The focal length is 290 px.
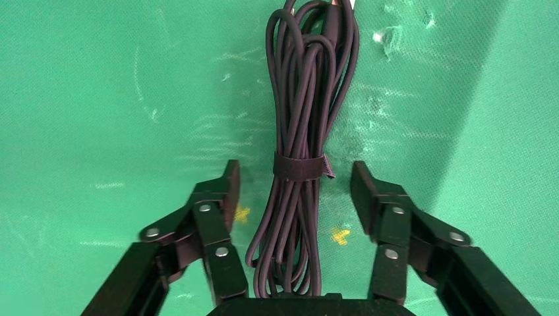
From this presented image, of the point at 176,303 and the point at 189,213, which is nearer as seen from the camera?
the point at 189,213

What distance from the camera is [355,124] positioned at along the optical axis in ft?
0.47

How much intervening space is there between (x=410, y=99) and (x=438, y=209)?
0.06 meters

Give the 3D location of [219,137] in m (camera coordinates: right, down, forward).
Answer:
(-0.033, -0.013, 0.159)

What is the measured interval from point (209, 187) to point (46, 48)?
0.397 ft

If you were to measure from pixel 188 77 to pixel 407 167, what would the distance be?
125 millimetres

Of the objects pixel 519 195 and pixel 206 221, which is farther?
pixel 519 195

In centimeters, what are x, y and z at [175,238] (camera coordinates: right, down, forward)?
(-3.9, 2.9, 10.6)

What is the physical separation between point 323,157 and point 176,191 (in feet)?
0.30

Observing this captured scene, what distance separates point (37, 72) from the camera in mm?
158

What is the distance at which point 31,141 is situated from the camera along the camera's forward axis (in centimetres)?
17.0

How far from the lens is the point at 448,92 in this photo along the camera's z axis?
138 millimetres

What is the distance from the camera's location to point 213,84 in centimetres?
15.2

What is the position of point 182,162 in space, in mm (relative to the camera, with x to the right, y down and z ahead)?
(-56, 0, 165)

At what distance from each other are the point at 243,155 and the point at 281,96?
0.04m

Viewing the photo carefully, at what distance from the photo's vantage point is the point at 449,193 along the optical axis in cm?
15.1

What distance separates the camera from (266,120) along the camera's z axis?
154 mm

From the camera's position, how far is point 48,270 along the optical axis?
7.63 inches

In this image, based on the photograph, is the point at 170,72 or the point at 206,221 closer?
the point at 206,221

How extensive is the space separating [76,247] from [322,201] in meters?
0.16

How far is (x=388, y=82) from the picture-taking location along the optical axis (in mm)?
139
